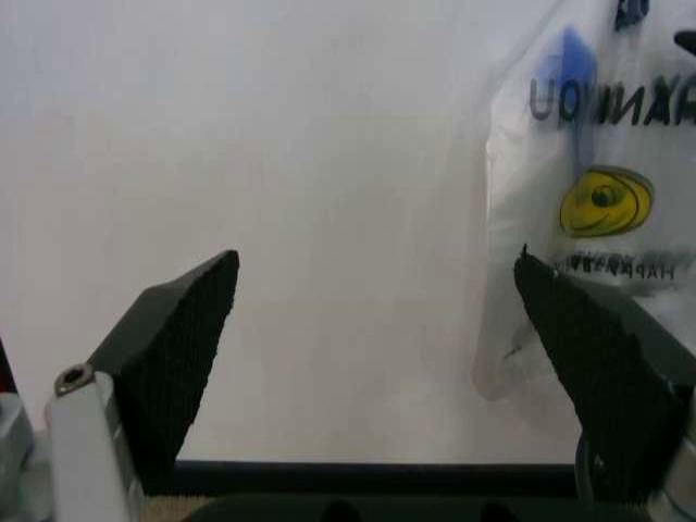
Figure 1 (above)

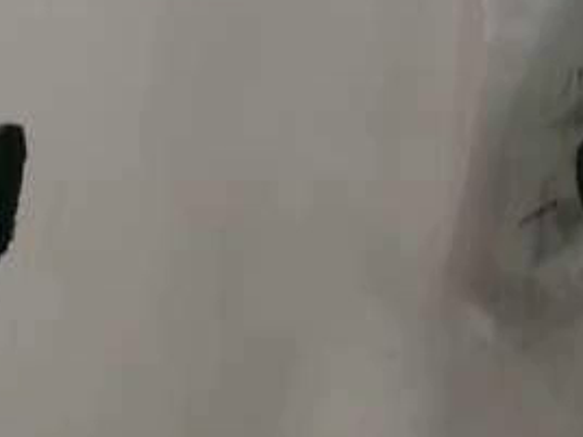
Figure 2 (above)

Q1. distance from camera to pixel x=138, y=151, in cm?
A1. 45.8 centimeters.

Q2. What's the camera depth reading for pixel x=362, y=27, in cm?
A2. 44.3 centimeters.

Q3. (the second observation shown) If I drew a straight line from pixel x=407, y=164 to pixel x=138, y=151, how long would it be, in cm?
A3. 17.7 centimeters.

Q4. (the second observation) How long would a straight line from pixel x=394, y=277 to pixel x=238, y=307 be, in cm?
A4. 10.8 centimeters.

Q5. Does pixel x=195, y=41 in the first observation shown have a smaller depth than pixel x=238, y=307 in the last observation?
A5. Yes.

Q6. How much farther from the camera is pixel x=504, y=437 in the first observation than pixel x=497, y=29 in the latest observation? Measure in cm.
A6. 10.1 centimeters.

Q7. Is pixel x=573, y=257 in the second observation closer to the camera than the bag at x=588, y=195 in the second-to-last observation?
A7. No.

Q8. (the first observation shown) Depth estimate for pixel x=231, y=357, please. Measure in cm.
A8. 48.0 centimeters.

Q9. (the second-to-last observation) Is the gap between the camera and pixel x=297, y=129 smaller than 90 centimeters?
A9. Yes.

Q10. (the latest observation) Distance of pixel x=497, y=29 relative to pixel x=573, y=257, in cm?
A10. 14.2 centimeters.

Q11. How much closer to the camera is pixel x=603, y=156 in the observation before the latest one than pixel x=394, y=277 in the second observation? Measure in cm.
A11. 9.8 centimeters.

